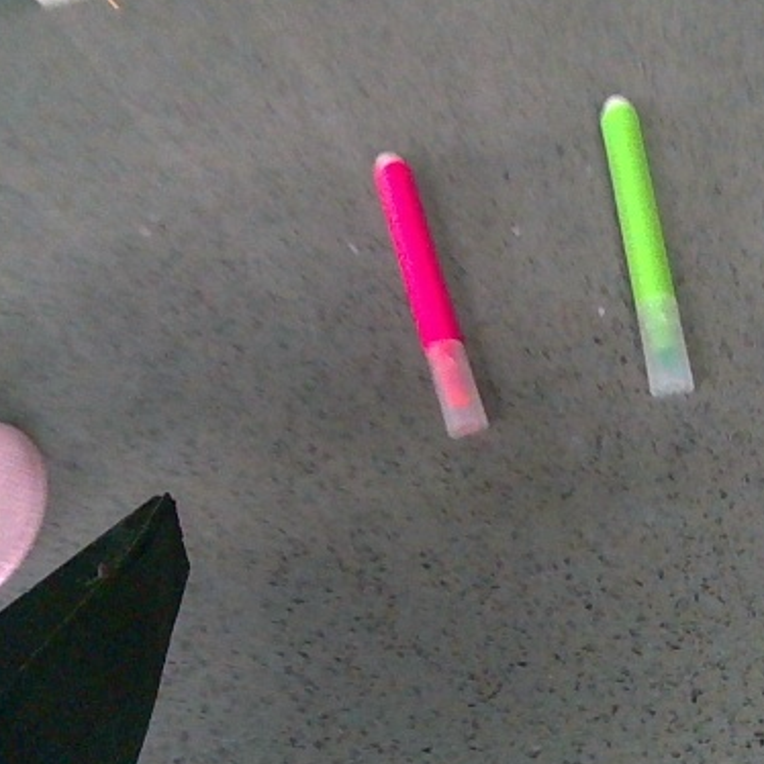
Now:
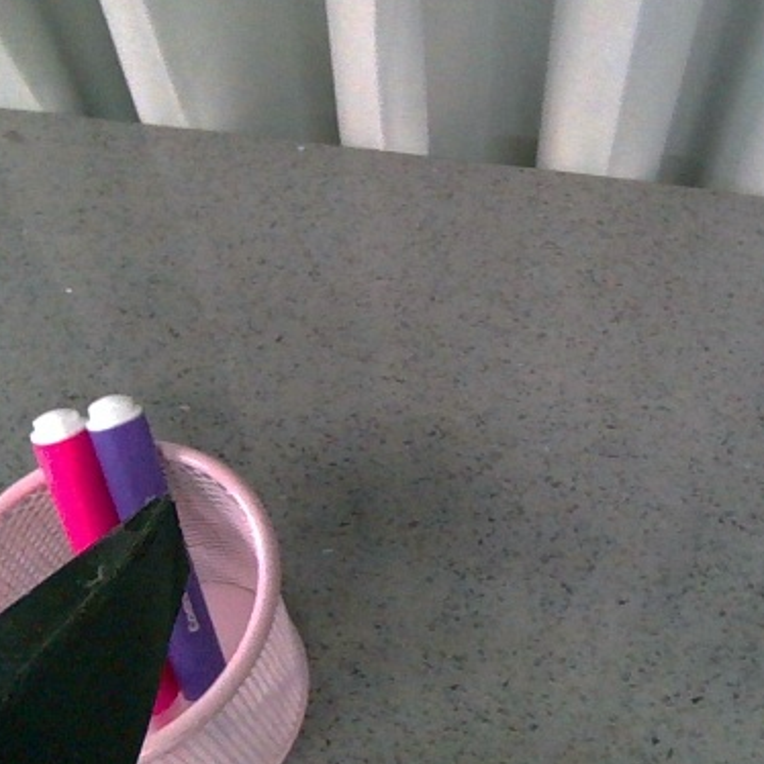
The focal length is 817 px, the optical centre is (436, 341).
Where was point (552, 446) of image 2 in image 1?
[226, 230]
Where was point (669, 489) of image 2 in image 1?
[327, 235]
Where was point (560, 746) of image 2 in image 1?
[236, 476]
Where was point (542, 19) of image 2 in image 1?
out of view
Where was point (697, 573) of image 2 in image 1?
[349, 301]
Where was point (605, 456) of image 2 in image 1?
[272, 224]
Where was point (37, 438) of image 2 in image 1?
out of view
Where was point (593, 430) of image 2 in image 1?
[262, 203]
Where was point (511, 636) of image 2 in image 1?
[195, 402]
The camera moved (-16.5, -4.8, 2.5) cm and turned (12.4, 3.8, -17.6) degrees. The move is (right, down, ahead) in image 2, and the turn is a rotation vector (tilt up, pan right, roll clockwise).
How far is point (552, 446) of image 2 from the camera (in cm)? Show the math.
In image 1: (226, 230)
Lens distortion: small
Corrected for the turn = (226, 230) rotated by (-12.4, -3.8, 17.6) degrees = (188, 338)
Parallax in x = 188 - 552 = -364 px
Pixels from centre = 188 - 436 = -248 px
Depth = (focal length * move right - pixels from centre * move ahead) / parallax = (817 * (-16.5) - (-248) * 2.5) / (-364) = (-13480.5 - (-620)) / (-364) = -12860.5 / (-364) = 35.3 cm
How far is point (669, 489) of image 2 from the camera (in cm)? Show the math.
In image 1: (327, 235)
Lens distortion: small
Corrected for the turn = (327, 235) rotated by (-12.4, -3.8, 17.6) degrees = (284, 373)
Parallax in x = 284 - 669 = -385 px
Pixels from centre = 284 - 436 = -152 px
Depth = (focal length * move right - pixels from centre * move ahead) / parallax = (817 * (-16.5) - (-152) * 2.5) / (-385) = (-13480.5 - (-380)) / (-385) = -13100.5 / (-385) = 34.0 cm
